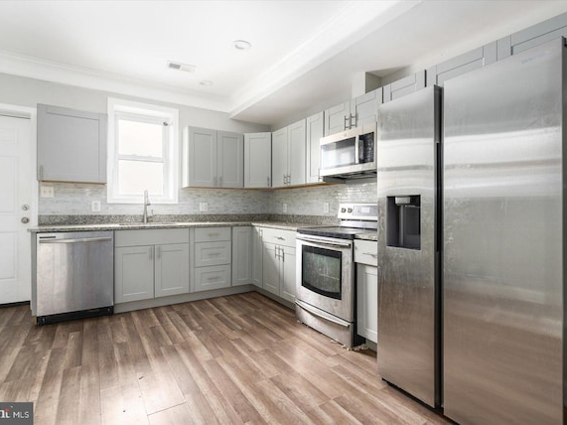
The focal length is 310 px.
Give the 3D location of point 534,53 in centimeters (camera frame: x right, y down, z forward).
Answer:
(107, -68, 134)

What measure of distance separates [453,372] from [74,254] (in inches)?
133

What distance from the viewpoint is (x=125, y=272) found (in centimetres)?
345

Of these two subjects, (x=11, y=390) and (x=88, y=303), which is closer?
(x=11, y=390)

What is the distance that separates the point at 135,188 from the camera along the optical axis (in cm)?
421

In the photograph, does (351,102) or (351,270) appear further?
(351,102)

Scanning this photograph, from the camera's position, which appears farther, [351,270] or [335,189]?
[335,189]

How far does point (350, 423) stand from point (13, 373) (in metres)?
2.21

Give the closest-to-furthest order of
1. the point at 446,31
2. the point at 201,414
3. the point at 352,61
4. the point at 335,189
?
1. the point at 201,414
2. the point at 446,31
3. the point at 352,61
4. the point at 335,189

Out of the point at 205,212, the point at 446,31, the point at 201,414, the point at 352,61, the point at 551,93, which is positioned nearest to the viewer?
the point at 551,93

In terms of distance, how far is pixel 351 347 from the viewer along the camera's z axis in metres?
2.55

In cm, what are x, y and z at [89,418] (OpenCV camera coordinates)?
(-103, 110, 167)

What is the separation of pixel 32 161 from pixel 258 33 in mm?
2924

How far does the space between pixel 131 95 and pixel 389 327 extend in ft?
13.2

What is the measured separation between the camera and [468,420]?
1570 millimetres

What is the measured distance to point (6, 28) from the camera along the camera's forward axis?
2849mm

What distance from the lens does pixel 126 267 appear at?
3.45 meters

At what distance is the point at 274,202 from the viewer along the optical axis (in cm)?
510

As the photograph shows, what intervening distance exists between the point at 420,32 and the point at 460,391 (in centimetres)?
247

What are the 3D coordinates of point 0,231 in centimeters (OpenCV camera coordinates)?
(-318, 22, 351)

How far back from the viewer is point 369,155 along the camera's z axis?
2.81m

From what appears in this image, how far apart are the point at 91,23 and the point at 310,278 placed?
3.01m

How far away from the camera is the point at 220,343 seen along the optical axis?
104 inches
